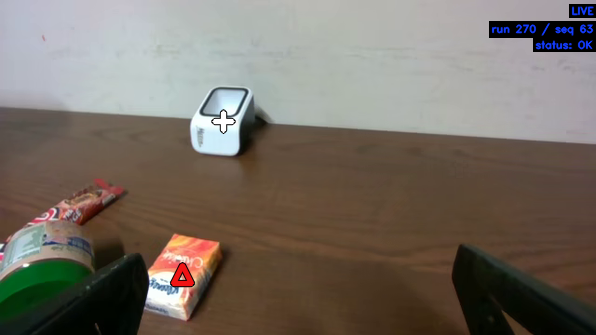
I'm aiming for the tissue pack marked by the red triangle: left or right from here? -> left
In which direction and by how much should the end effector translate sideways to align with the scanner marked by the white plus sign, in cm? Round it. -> left 12 cm
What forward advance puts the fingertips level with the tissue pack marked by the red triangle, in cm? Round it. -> roughly 13 cm
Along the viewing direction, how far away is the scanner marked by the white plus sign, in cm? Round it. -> roughly 49 cm
